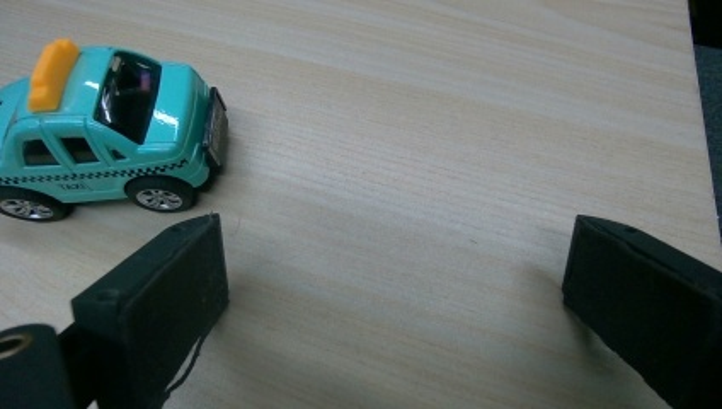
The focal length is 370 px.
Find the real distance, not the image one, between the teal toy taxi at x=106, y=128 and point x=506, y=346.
about 109 mm
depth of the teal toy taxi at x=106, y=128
about 86 mm
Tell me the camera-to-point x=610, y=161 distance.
about 117 mm
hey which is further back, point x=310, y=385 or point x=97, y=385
point x=310, y=385
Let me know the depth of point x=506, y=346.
about 92 mm
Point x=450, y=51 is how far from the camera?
about 141 mm
